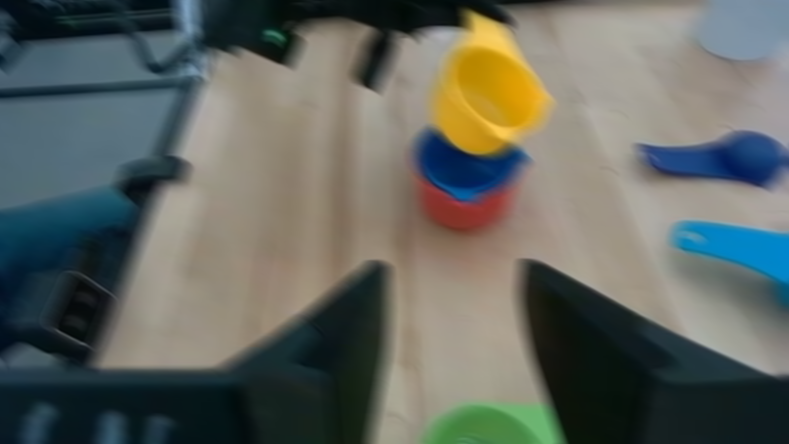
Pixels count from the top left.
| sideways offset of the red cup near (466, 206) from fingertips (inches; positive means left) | -1.2 |
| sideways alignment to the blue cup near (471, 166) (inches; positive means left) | -1.4 |
